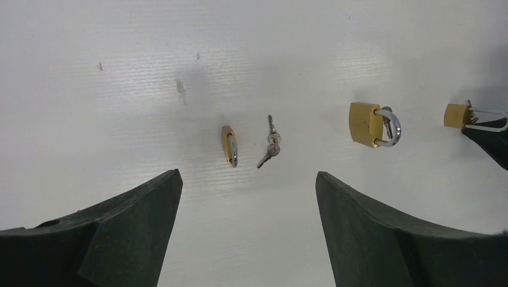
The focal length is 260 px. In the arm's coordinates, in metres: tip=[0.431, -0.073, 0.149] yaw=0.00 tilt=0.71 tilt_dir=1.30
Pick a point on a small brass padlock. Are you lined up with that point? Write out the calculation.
Small brass padlock: pixel (230, 146)
Going straight down, the gripper lands at: (229, 140)
Offset right in the picture ≈ 0.001 m
Offset up in the picture ≈ -0.007 m
Picture right, in the arm's axes = (cos(yaw), sin(yaw)) = (cos(0.00), sin(0.00)) = (1.000, 0.000)
Picture up, in the arm's axes = (-sin(yaw), cos(yaw)) = (0.000, 1.000)
Move = offset right × picture right + offset up × picture up = 0.001 × (1.000, 0.000) + (-0.007) × (0.000, 1.000) = (0.001, -0.007) m
New position = tip + move = (0.431, -0.073) + (0.001, -0.007) = (0.432, -0.080) m
Distance to move = √(0.001² + (-0.007)²) = 0.007 m
Lined up (within 0.02 m)? 0.007 < 0.02, so yes
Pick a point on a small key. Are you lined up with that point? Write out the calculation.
Small key: pixel (274, 149)
Going straight down, the gripper lands at: (229, 140)
Offset right in the picture ≈ 0.054 m
Offset up in the picture ≈ -0.019 m
Picture right, in the arm's axes = (cos(yaw), sin(yaw)) = (cos(0.00), sin(0.00)) = (1.000, 0.000)
Picture up, in the arm's axes = (-sin(yaw), cos(yaw)) = (0.000, 1.000)
Move = offset right × picture right + offset up × picture up = 0.054 × (1.000, 0.000) + (-0.019) × (0.000, 1.000) = (0.054, -0.019) m
New position = tip + move = (0.431, -0.073) + (0.054, -0.019) = (0.485, -0.092) m
Distance to move = √(0.054² + (-0.019)²) = 0.057 m
Lined up (within 0.02 m)? 0.057 ≥ 0.02, so no
